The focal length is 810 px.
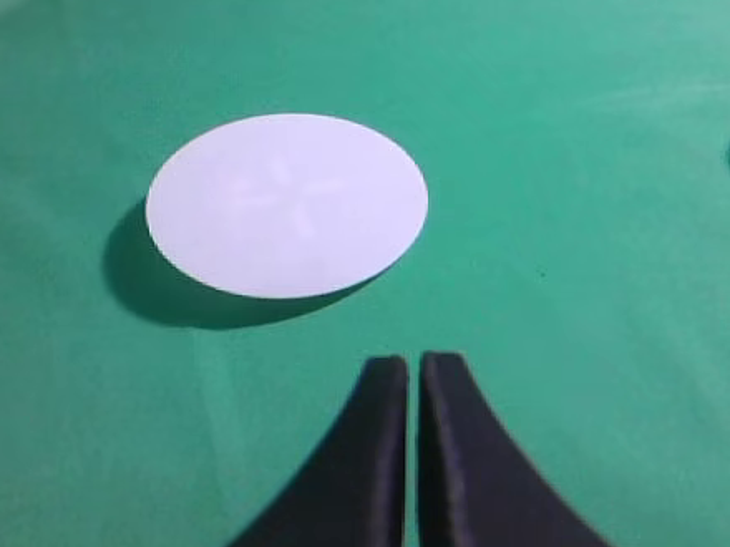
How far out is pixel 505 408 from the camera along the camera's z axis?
0.271 meters

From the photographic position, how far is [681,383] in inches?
10.55

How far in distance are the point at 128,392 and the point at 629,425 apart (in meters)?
0.170

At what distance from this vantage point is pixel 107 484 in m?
0.270

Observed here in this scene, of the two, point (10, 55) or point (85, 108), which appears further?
point (10, 55)

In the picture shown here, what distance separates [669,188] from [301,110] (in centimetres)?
18.5

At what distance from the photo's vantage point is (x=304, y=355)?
297 mm

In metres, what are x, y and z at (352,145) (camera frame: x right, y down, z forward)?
(-0.006, -0.060, 0.374)

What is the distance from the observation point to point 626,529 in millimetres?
236

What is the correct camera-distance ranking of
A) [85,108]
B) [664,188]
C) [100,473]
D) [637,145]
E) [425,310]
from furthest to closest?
1. [85,108]
2. [637,145]
3. [664,188]
4. [425,310]
5. [100,473]

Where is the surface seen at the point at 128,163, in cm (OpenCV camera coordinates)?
(-11.4, -5.4, 39.7)

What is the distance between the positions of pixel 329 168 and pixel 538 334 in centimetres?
12.7

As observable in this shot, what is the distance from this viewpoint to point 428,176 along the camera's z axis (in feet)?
1.192

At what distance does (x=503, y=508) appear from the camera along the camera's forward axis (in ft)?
0.263

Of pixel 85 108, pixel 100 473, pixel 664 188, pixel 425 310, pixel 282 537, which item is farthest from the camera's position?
pixel 85 108

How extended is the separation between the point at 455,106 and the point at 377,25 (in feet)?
0.337

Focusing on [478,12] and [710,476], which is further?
[478,12]

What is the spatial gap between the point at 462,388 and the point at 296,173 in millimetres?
266

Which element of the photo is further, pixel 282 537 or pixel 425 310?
pixel 425 310

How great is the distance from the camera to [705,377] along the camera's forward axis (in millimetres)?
269

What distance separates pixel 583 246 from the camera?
319 millimetres

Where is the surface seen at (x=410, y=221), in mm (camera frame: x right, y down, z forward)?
(19, -22, 338)

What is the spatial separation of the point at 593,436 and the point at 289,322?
117 millimetres
